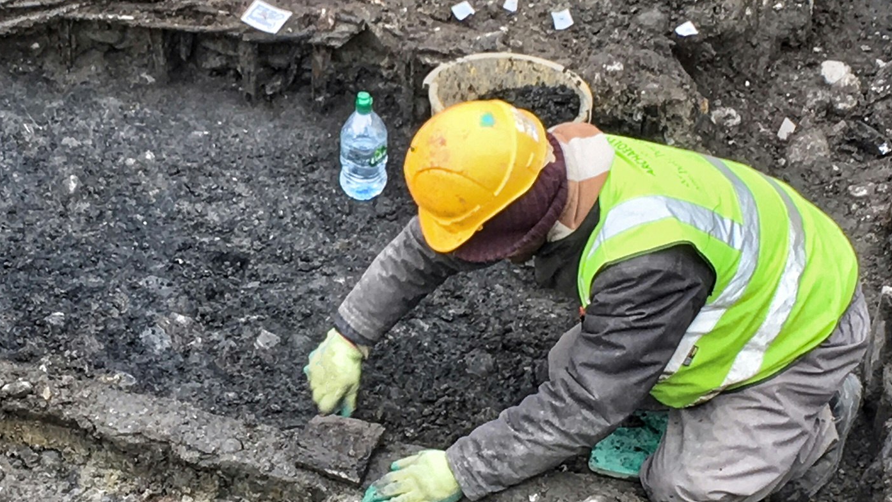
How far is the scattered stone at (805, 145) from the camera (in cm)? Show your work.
Edges: (785, 154), (831, 154)
Physical span ≈ 19.2 cm
Span in pixels = 831 - 785 = 46 px
Focal length ≈ 1160 px
Distance from the camera = focal length · physical span / span in pixels = 1160 · 19.2 / 46 = 484.2 cm
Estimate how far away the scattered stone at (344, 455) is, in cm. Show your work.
Edges: (298, 435), (370, 461)
Physical span ≈ 22.1 cm
Span in pixels = √((370 - 298)² + (461 - 435)²) = 77 px
Distance from the camera = focal length · physical span / span in pixels = 1160 · 22.1 / 77 = 332.9 cm
